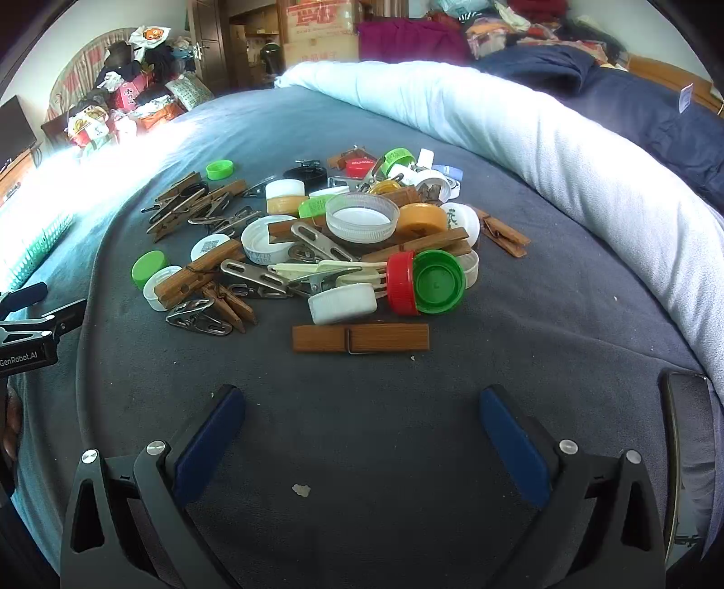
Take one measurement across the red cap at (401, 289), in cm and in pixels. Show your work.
Real span ≈ 2.8 cm
Opposite edges: (399, 252), (404, 315)
Span in the image = √((404 - 399)² + (315 - 252)²) = 63 px
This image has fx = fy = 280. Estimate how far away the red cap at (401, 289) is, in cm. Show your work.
Distance from the camera = focal length · real span / span in the image = 280 · 2.8 / 63 = 12.4 cm
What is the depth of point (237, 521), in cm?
7.3
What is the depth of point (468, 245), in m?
0.14
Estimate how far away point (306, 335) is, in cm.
12.0
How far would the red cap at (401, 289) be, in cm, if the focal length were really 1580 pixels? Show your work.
Distance from the camera = focal length · real span / span in the image = 1580 · 2.8 / 63 = 70.2 cm
